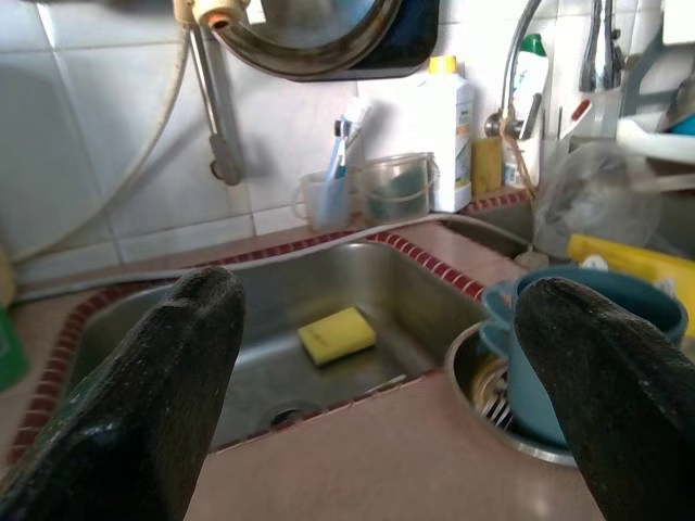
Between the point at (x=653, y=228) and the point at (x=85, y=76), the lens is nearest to the point at (x=85, y=76).
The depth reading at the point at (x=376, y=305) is 0.647 m.
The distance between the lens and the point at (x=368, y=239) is 0.621 m.
